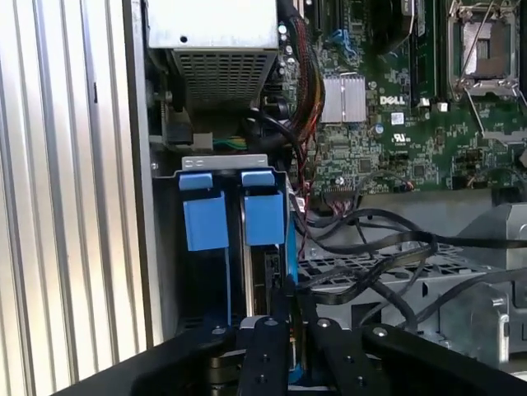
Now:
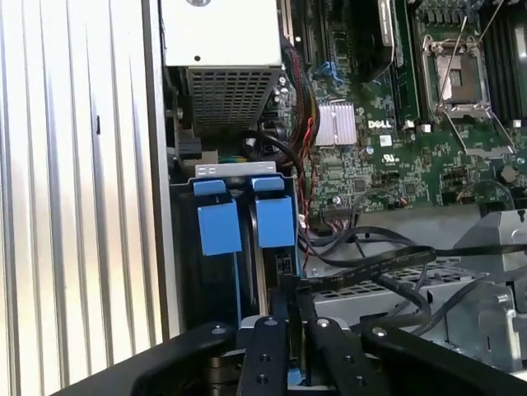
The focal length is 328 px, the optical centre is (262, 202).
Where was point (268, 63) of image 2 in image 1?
[263, 46]
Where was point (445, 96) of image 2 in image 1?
[468, 71]
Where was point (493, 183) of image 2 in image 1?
[510, 168]
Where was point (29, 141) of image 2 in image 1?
[24, 110]
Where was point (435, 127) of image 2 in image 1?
[452, 105]
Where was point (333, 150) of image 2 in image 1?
[339, 128]
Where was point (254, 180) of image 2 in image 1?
[243, 174]
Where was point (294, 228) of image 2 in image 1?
[284, 226]
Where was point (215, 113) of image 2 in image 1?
[211, 91]
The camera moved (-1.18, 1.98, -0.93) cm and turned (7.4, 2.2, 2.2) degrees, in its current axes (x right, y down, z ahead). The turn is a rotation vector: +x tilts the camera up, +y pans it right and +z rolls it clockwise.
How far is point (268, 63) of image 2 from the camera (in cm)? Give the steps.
In image 1: (263, 46)
Lens distortion: small
Without the rotation = (263, 46) rotated by (-7.4, -2.2, -2.2) degrees = (246, 95)
Parallax in y = 95 − 63 = 32 px
Pixels from centre = 95 − 202 = -107 px
Depth = (focal length × move down − pixels from centre × move ahead) / parallax = (328 × 1.98 − (-107) × (-0.93)) / 32 = (649.44 − 99.51) / 32 = 549.93 / 32 = 17.2 cm
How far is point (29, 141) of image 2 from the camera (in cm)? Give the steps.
In image 1: (24, 110)
Lens distortion: small
Without the rotation = (24, 110) rotated by (-7.4, -2.2, -2.2) degrees = (8, 162)
Parallax in x = 8 − 29 = -21 px
Pixels from centre = 8 − 262 = -254 px
Depth = (focal length × move right − pixels from centre × move ahead) / parallax = (328 × (-1.18) − (-254) × (-0.93)) / (-21) = (-387.04 − 236.22) / (-21) = -623.26 / (-21) = 29.7 cm
